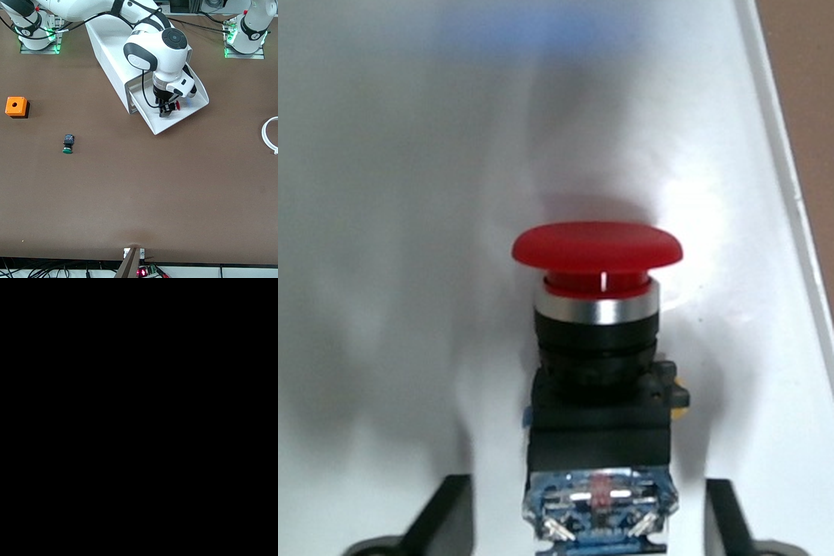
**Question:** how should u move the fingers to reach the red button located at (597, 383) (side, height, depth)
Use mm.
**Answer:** right by 2, up by 38, back by 7

